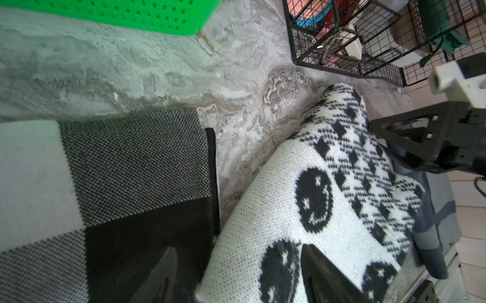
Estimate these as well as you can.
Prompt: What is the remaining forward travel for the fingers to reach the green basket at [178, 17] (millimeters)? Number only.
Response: 118

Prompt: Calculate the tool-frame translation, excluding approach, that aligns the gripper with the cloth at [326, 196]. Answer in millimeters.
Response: 93 to the right, then 30 down

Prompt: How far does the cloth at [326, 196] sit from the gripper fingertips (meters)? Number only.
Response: 0.126

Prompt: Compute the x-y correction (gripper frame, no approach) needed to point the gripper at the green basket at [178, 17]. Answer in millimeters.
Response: 52 to the left, then 121 up

